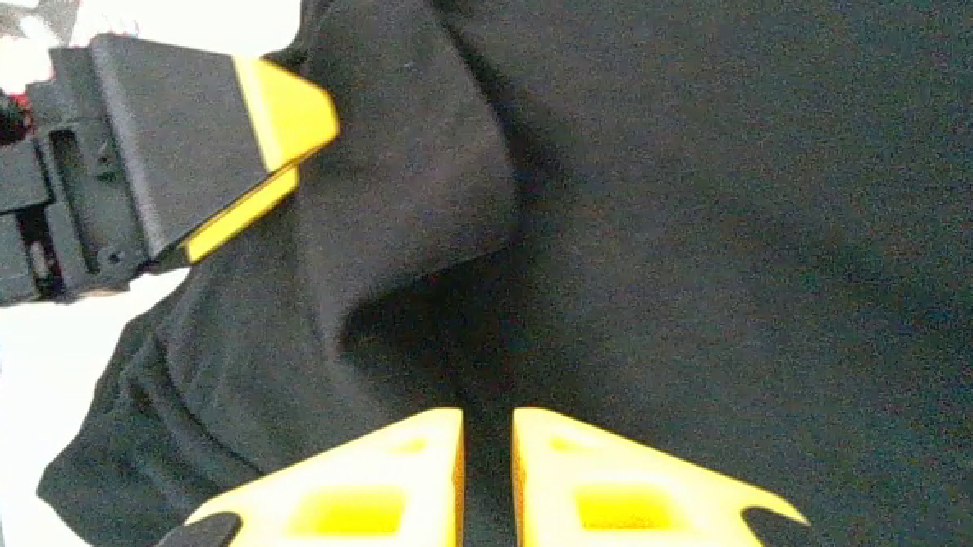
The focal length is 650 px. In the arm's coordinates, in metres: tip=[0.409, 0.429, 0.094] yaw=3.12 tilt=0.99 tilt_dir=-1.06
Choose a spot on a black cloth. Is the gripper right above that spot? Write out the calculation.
Black cloth: pixel (722, 247)
Going straight down, the gripper lands at: (680, 437)
Offset right in the picture: about 0.015 m
Offset up in the picture: about 0.041 m
Picture right, in the arm's axes = (cos(yaw), sin(yaw)) = (cos(3.12), sin(3.12)) = (-1.000, 0.022)
Picture up, in the arm's axes = (-sin(yaw), cos(yaw)) = (-0.022, -1.000)
Move = offset right * picture right + offset up * picture up = 0.015 * (-1.000, 0.022) + 0.041 * (-0.022, -1.000) = (-0.016, -0.041) m
New position = tip + move = (0.409, 0.429) + (-0.016, -0.041) = (0.393, 0.388) m
Length of the move = sqrt((-0.016)^2 + (-0.041)^2) = 0.044 m
Lined up (within 0.02 m)? 0.044 >= 0.02, so no
